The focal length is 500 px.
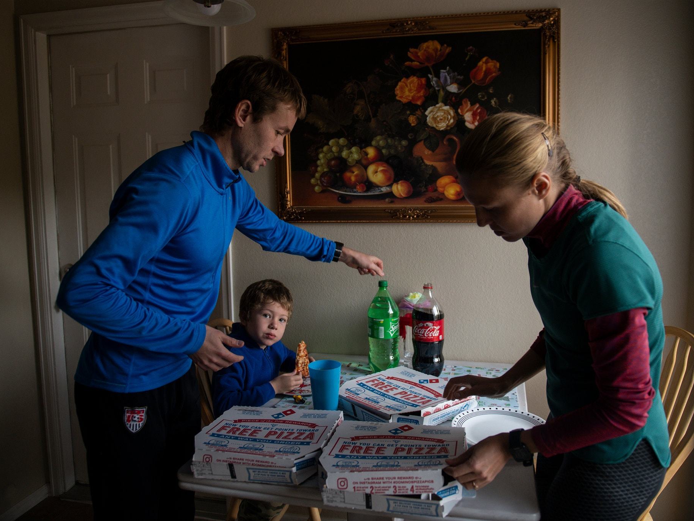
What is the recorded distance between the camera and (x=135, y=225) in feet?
3.56

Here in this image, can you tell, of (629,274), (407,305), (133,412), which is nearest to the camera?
(629,274)

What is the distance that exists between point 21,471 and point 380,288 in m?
1.97

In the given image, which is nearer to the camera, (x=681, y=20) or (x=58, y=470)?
(x=681, y=20)

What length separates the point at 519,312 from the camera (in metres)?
2.06

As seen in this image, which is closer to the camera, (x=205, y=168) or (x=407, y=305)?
(x=205, y=168)

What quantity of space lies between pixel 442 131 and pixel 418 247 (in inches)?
18.9

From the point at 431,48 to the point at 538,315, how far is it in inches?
45.9

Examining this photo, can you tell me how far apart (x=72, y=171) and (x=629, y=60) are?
248cm

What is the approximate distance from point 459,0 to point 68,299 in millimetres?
1760

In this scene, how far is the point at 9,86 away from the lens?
2367mm

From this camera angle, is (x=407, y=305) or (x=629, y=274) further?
(x=407, y=305)

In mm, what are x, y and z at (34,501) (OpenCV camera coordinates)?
(-1533, 1181, 2491)

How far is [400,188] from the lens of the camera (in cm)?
209

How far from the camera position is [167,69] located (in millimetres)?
2325

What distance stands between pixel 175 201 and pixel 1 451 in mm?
1958

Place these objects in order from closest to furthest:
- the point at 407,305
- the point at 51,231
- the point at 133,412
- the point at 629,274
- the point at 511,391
the point at 629,274 → the point at 133,412 → the point at 511,391 → the point at 407,305 → the point at 51,231

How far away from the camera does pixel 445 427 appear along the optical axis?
1.06 meters

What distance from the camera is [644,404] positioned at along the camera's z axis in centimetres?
78

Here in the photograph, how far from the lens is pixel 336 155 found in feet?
7.03

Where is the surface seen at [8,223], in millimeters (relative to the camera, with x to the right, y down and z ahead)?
(-1579, -171, 2369)

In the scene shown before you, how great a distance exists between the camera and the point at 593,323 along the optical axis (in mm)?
781

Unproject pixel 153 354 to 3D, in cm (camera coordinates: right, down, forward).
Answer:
(-48, 23, 125)
